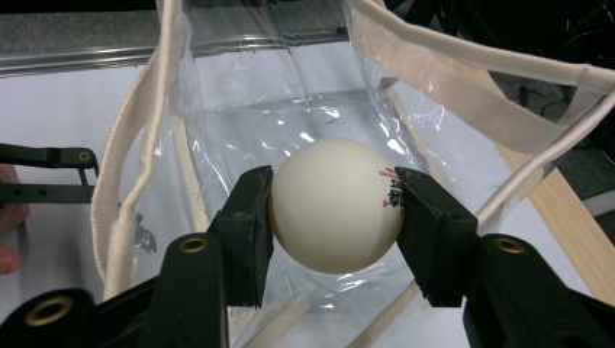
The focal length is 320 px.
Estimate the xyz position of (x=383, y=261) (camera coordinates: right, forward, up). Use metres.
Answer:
(0.070, 0.287, -0.080)

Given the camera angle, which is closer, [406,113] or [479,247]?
[479,247]

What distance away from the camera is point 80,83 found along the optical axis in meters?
0.301

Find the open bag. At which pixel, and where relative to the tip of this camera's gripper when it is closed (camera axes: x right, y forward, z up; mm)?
(290, 109), offset (-26, 227, 75)

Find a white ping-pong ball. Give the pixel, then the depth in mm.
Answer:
[337, 218], 81 mm

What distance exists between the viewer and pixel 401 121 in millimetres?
361

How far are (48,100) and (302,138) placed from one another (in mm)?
239

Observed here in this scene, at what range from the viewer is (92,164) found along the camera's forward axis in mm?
185

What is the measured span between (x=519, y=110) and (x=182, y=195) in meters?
0.258

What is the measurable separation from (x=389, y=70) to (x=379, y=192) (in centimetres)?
18.0

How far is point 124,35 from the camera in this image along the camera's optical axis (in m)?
1.137

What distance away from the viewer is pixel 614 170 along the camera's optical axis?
4.228 feet

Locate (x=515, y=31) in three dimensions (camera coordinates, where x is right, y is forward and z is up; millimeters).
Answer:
(842, 1262, 575)

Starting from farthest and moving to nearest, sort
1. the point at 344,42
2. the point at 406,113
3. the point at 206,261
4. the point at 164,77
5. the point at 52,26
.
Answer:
the point at 52,26, the point at 344,42, the point at 406,113, the point at 164,77, the point at 206,261

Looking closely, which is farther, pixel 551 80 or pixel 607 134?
pixel 607 134

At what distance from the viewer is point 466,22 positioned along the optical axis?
1.332 m

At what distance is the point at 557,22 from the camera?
46.08 inches

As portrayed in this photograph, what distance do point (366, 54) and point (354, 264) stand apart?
189mm

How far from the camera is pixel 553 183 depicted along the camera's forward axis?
392 millimetres
